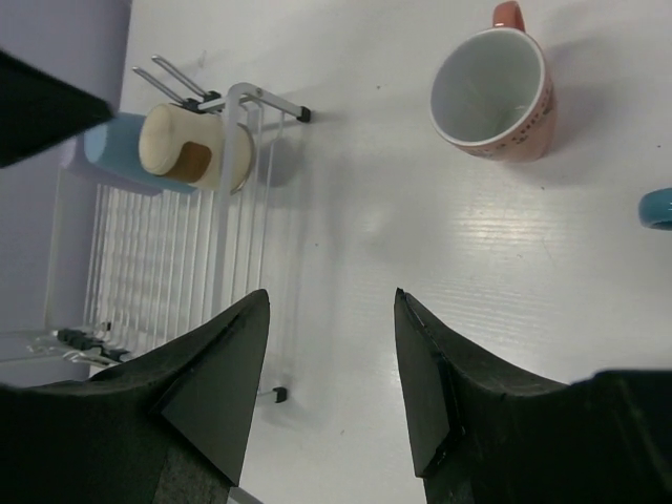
Once the picture is given a quarter turn to the left, is the light blue cup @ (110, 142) positioned higher or lower than the salmon-pink mug?
lower
If the salmon-pink mug were dragged vertically to the bottom of the photo, would the bottom-right quarter contain it?
yes
